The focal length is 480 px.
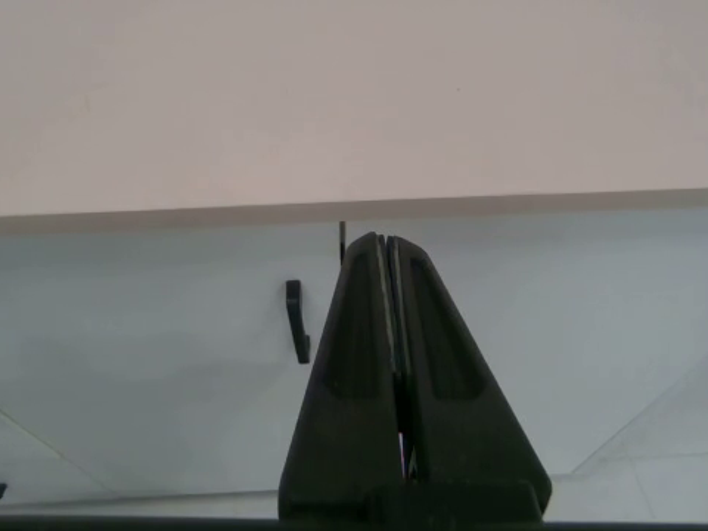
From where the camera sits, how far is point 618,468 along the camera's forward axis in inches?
33.73

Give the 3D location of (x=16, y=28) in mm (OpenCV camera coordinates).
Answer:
(-318, -224, 448)

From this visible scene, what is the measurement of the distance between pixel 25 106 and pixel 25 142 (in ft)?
0.159

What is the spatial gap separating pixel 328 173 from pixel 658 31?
35.3 cm

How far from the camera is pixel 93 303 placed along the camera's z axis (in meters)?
0.385

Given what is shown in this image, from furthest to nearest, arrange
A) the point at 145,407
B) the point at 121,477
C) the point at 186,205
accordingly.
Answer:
the point at 121,477, the point at 145,407, the point at 186,205

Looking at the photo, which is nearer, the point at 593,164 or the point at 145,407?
the point at 593,164

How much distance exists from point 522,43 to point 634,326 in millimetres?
279

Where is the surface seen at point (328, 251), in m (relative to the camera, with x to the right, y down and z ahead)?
(-0.019, -0.010, 0.366)

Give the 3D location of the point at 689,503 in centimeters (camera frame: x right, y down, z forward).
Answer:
(58.1, 41.3, 82.7)

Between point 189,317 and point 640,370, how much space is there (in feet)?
1.535

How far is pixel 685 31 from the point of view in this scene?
1.424ft

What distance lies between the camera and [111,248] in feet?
1.106

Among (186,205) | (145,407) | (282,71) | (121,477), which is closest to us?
(186,205)

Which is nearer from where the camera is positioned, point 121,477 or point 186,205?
point 186,205

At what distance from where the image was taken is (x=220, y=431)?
0.599 metres

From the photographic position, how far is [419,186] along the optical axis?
12.29 inches

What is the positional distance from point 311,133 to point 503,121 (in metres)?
0.141

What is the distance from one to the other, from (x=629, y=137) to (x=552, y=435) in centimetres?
45.0

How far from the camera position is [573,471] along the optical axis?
2.522 feet

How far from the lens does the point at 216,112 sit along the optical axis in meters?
0.356

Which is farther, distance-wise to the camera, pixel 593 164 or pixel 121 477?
pixel 121 477

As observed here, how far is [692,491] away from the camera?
2.746ft
